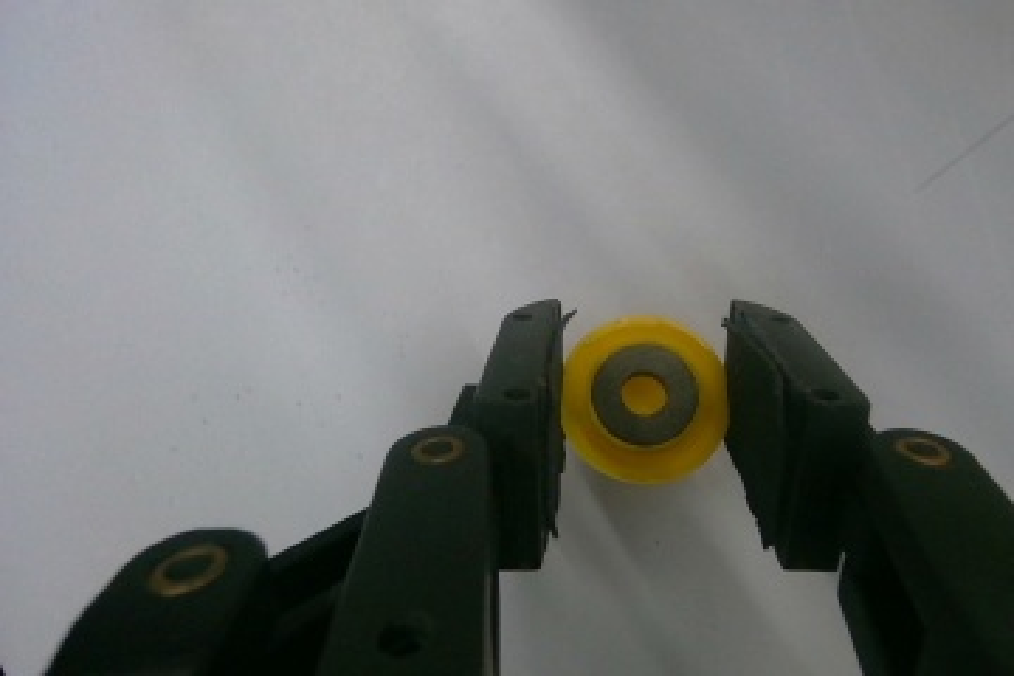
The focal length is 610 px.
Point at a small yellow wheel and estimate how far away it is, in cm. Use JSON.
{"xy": [643, 415], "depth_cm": 8.8}
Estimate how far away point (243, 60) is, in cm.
15.2
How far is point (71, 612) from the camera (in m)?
0.115
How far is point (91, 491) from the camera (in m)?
0.121
